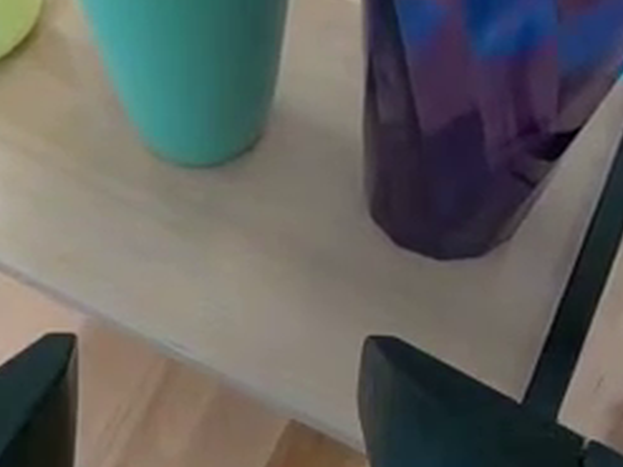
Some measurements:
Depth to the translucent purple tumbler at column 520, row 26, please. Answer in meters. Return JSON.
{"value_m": 0.215}
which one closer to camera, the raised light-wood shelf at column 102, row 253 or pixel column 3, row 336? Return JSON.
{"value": "raised light-wood shelf at column 102, row 253"}
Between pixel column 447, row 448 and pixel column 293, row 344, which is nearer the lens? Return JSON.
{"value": "pixel column 447, row 448"}
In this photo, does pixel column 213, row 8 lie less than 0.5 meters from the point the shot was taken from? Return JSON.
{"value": true}
